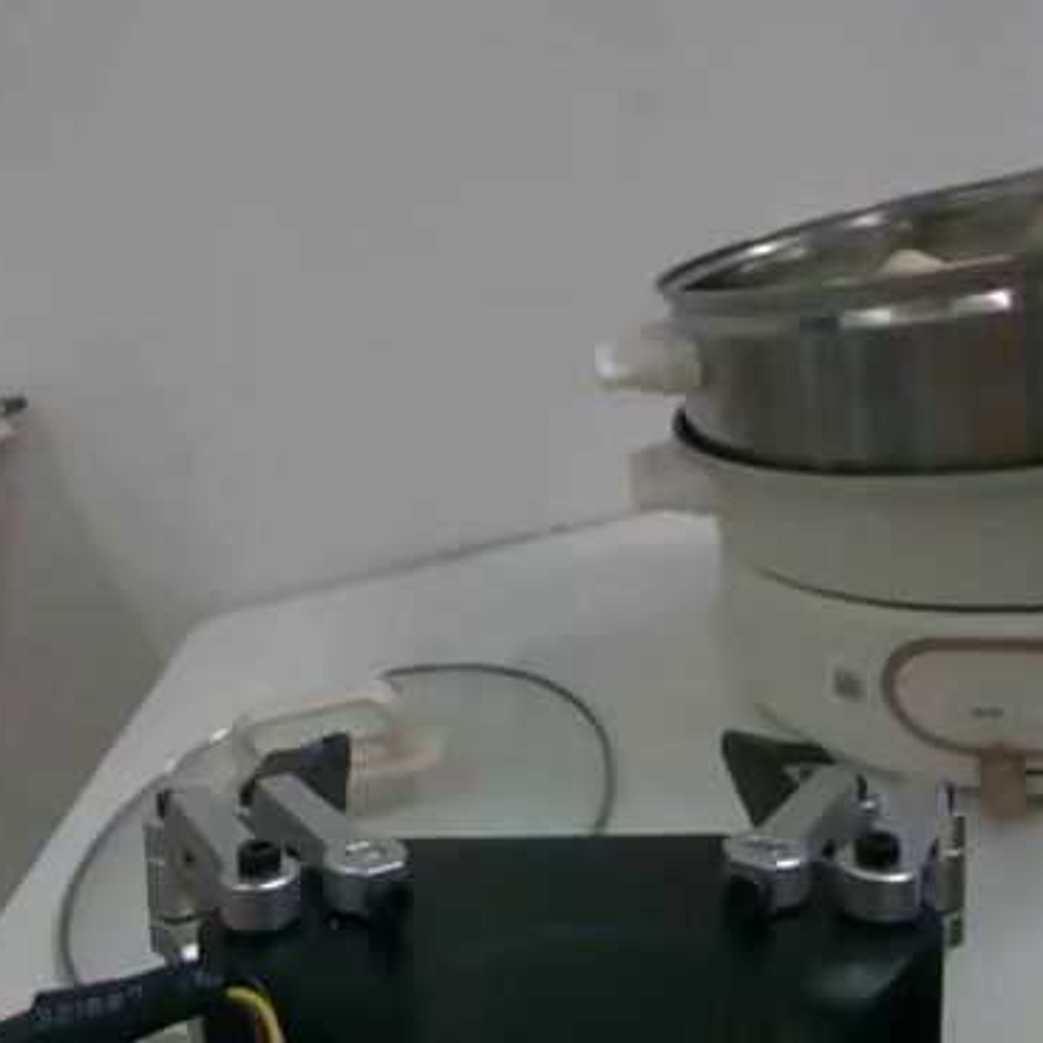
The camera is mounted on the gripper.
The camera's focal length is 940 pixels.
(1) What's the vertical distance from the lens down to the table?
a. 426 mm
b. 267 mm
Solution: b
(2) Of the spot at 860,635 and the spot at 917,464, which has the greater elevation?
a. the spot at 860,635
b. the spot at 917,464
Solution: b
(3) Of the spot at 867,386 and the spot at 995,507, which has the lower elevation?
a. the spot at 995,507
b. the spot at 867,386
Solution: a
